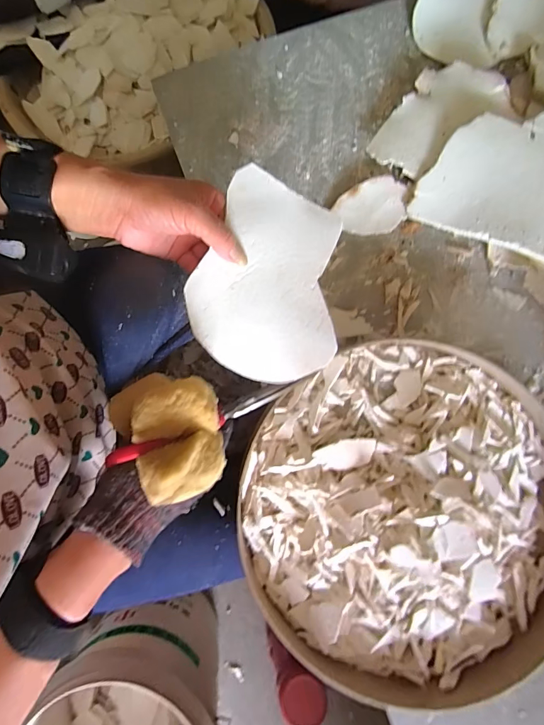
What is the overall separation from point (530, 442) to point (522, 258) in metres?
0.187

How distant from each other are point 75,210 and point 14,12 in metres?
0.775

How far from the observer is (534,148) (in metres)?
0.401

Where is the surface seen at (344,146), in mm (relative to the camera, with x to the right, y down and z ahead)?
(85, -258, 429)

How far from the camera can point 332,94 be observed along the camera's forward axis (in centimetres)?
43.4

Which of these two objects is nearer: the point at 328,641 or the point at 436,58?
the point at 328,641

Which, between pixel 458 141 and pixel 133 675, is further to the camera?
pixel 133 675

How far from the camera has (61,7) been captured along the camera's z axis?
660 mm

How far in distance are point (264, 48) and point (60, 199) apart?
35.5 cm

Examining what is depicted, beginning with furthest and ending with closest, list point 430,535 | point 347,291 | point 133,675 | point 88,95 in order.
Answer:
point 88,95 > point 133,675 > point 347,291 > point 430,535

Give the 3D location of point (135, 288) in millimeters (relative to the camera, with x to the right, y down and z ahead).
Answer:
(-161, -90, 429)

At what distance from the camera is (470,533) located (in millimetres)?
379

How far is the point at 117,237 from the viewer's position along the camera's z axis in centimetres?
28.8

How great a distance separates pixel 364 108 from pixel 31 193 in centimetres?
38.8

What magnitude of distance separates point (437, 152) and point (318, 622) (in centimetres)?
48.5

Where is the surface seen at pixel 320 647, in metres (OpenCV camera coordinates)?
(0.040, 0.248, 0.387)

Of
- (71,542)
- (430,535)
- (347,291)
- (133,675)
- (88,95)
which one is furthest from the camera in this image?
(88,95)

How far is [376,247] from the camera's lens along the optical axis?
0.425 metres

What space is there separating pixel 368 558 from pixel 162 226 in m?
0.343

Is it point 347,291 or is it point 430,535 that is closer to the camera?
point 430,535

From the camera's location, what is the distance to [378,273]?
1.389 feet

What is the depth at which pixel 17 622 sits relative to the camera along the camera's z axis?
252mm

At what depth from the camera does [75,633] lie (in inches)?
10.63
